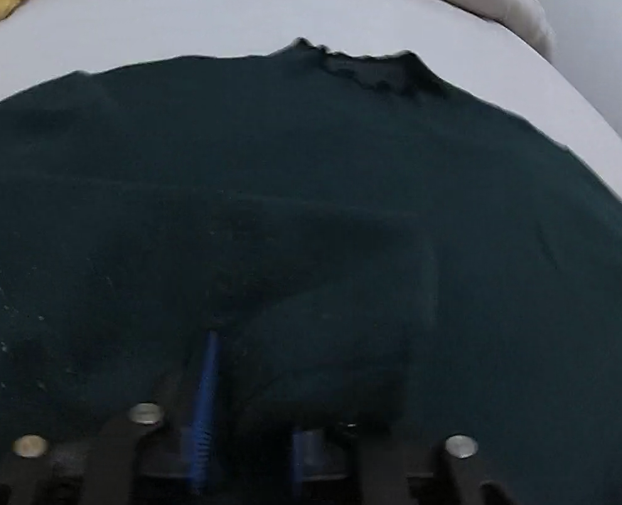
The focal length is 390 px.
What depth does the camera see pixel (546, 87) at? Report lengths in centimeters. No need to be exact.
47 cm.
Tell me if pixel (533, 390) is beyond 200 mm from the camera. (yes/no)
No.
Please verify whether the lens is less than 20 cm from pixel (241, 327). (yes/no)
Yes.
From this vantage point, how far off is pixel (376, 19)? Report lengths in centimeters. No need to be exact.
39 cm.
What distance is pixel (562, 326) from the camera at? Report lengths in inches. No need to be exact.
7 in.
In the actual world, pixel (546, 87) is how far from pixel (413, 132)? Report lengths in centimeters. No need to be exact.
42 cm.
